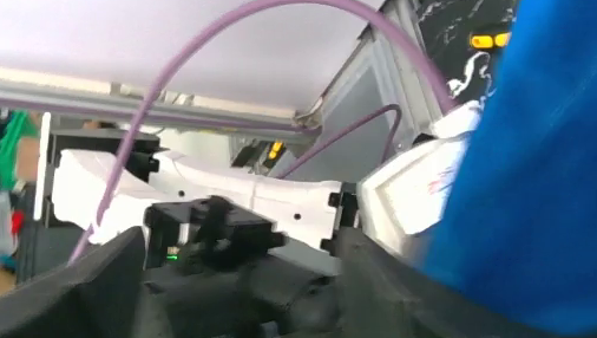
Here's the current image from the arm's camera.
the spot at pixel (159, 312) camera depth ... 20.5 cm
depth offset the spot at pixel (264, 82) relative to the spot at pixel (358, 304) ... 73.1 cm
the spot at pixel (182, 4) distance to camera ... 65.7 cm
real distance the spot at pixel (264, 82) to the spot at pixel (159, 312) ... 64.5 cm
the spot at pixel (234, 234) depth value ... 29.2 cm
est. distance the spot at pixel (182, 4) to the spot at pixel (234, 234) ... 45.7 cm
